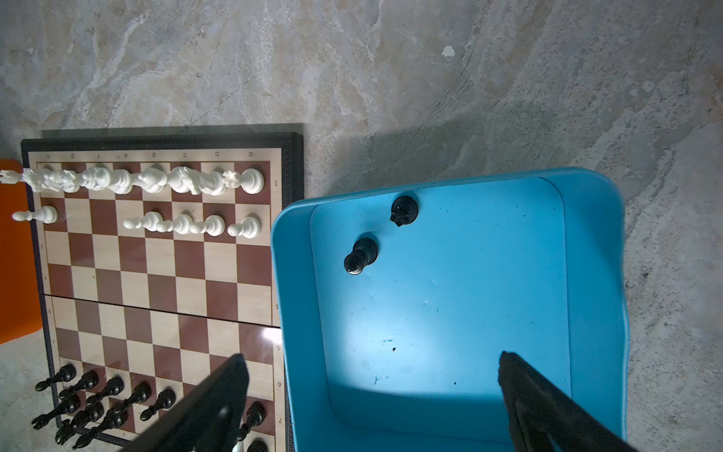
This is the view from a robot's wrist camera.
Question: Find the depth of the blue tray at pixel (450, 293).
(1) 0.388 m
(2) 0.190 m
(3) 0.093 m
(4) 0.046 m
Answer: 2

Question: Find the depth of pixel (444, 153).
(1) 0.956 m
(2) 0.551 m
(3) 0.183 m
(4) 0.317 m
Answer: 3

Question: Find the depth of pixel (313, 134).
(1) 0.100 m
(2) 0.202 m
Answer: 2

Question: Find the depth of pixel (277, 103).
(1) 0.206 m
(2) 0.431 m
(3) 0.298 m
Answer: 1

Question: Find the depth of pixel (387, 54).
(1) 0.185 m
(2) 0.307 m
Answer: 1

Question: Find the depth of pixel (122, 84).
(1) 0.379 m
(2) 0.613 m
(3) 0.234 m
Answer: 3

